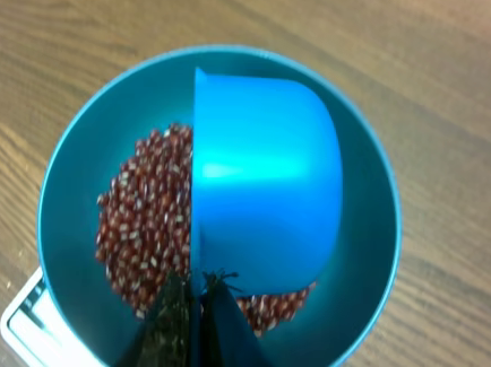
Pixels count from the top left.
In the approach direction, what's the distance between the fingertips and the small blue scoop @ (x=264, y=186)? ~2.1 centimeters
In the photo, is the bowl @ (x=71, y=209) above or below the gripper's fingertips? Above
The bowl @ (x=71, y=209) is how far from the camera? ~19.5 centimeters
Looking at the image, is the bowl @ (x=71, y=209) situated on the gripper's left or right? Left
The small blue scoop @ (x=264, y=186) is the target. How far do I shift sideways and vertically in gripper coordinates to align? Right by 1.7 centimeters, up by 2.1 centimeters
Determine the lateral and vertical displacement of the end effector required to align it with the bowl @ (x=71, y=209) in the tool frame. Left by 7.1 centimeters, down by 3.3 centimeters
